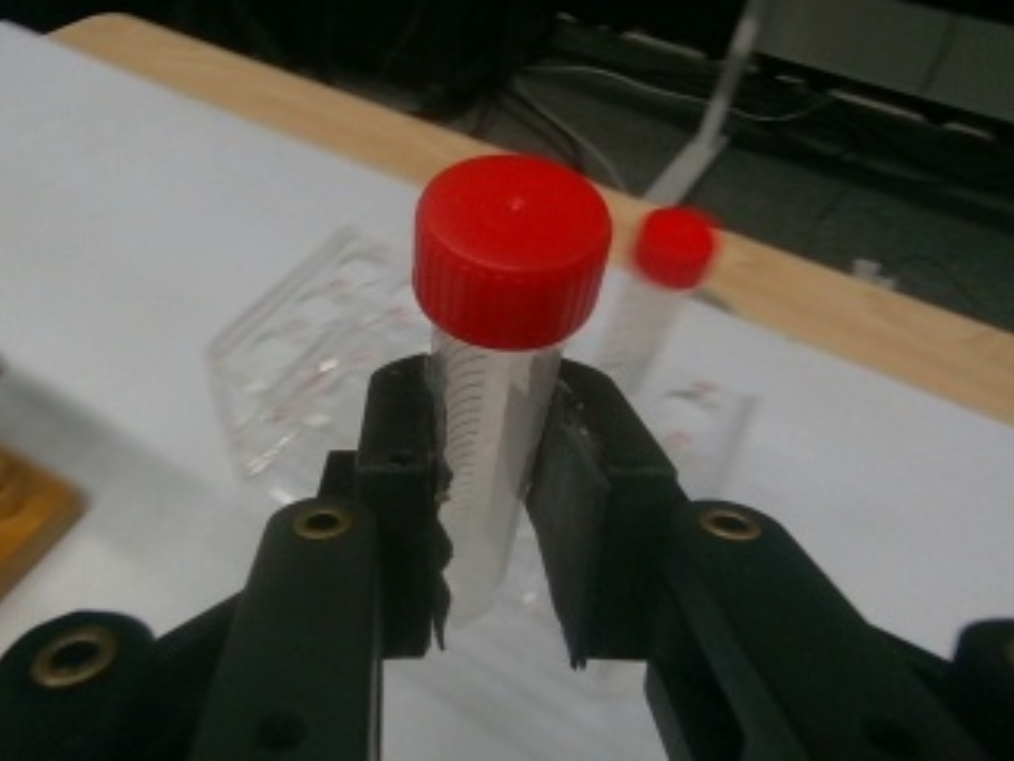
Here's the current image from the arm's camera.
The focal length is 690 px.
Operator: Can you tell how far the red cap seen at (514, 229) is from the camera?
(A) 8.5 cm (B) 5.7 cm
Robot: B
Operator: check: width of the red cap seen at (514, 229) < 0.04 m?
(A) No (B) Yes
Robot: B
